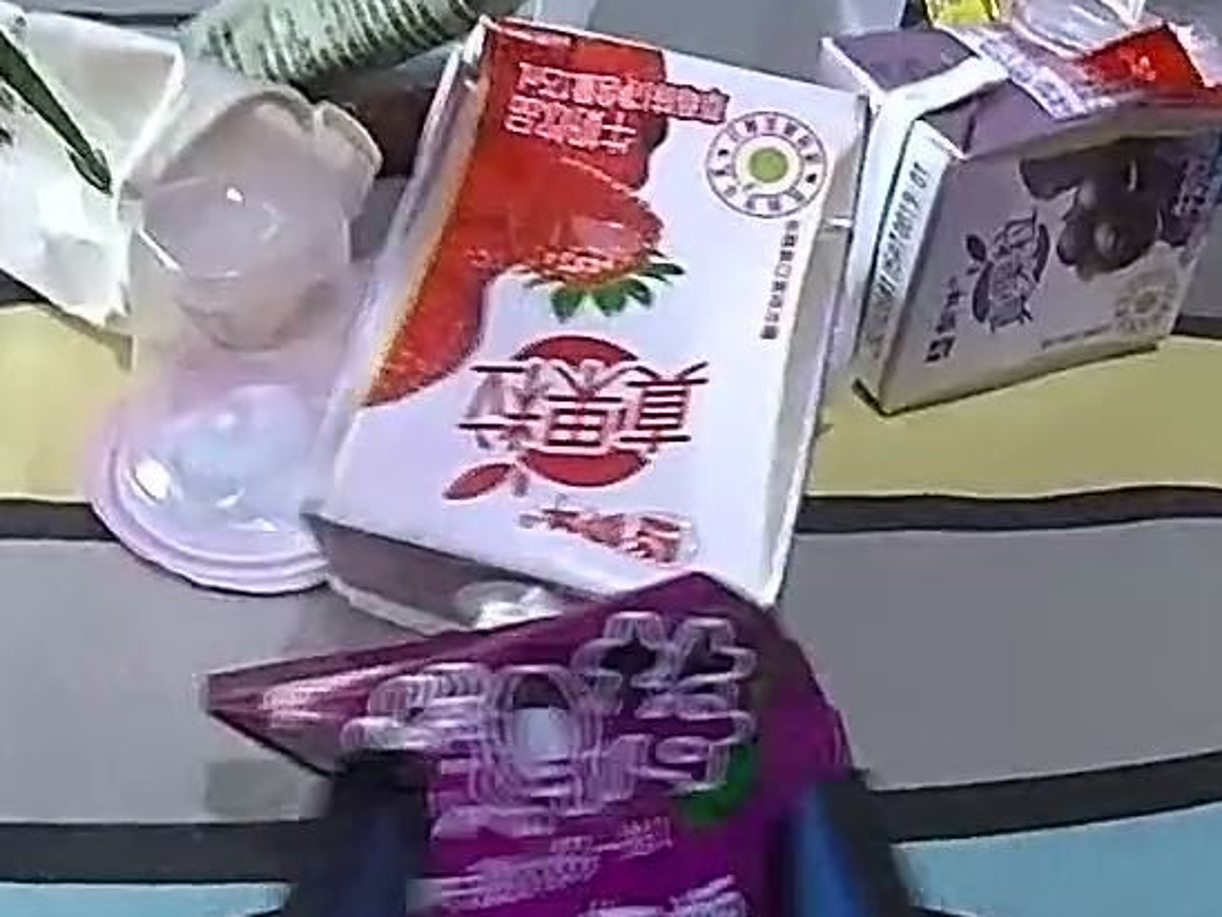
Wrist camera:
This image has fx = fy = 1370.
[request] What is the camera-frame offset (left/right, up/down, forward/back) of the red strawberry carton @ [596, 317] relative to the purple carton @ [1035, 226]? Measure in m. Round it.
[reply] left by 0.07 metres; down by 0.02 metres; back by 0.06 metres
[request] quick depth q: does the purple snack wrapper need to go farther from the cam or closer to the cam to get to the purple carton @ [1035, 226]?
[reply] farther
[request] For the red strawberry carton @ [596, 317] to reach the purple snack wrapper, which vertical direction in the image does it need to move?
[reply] down
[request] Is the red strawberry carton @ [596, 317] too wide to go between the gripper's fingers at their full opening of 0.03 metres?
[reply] yep
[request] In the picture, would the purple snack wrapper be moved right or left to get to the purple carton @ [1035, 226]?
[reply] right
